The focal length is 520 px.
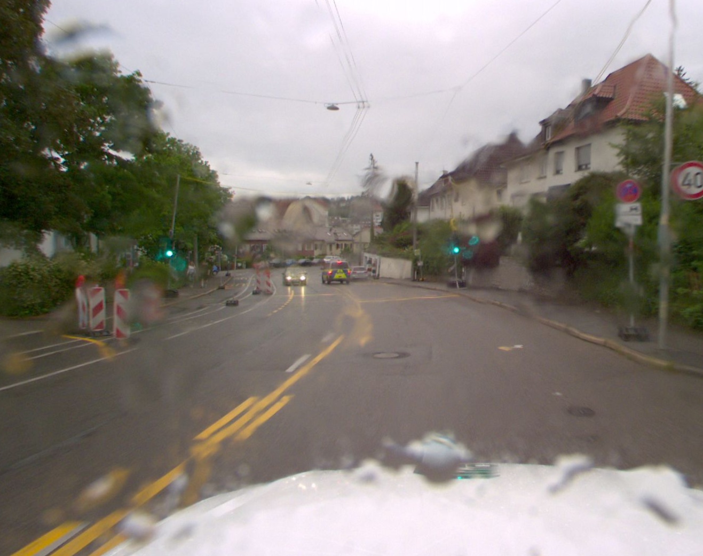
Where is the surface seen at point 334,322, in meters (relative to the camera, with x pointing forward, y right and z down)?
(14.85, -0.35, 1.24)

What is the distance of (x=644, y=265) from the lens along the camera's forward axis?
1282cm

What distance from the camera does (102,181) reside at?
964 inches

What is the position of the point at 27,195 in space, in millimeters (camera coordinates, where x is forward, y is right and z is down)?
(19797, -10570, -2757)

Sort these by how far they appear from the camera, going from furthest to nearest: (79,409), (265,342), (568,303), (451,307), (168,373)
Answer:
(451,307) > (568,303) > (265,342) > (168,373) > (79,409)

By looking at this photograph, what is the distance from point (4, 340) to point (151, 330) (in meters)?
2.93

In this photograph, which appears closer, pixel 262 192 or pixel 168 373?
pixel 168 373

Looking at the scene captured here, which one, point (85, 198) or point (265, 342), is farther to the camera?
point (85, 198)

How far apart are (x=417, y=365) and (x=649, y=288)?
26.3 feet

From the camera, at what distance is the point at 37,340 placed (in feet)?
44.6

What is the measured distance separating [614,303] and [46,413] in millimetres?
13212

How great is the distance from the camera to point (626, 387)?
577 cm

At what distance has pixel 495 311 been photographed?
1607 cm

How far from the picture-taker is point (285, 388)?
6952mm

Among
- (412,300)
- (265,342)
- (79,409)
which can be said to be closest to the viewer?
(79,409)

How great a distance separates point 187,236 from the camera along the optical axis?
134 feet

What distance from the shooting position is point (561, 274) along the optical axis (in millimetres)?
18555

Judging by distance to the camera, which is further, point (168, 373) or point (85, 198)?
point (85, 198)

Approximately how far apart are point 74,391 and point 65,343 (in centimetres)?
565

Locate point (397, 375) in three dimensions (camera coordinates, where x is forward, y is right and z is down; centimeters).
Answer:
(739, 70, 137)

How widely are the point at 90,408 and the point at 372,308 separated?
13.1 meters

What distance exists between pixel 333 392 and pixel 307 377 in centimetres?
96

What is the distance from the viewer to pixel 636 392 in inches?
223
